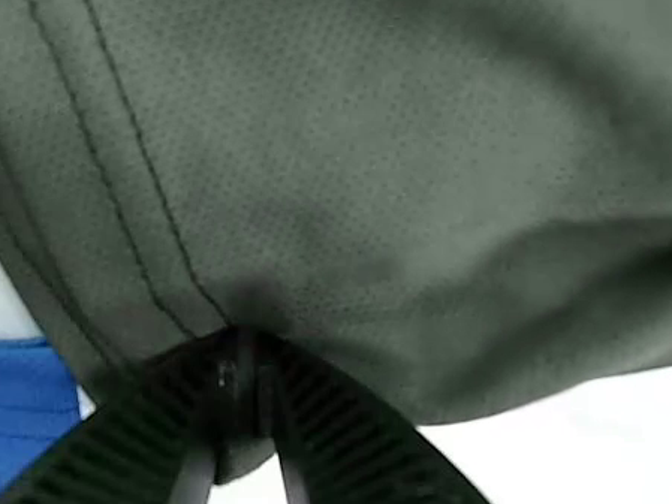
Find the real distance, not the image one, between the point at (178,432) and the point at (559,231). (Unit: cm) 7.2 cm
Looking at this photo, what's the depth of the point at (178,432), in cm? 9.6 cm
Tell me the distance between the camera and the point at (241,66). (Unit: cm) 9.7 cm
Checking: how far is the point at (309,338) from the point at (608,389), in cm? 6.0 cm
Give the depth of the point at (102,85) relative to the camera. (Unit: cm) 9.5 cm
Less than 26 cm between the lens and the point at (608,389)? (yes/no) yes
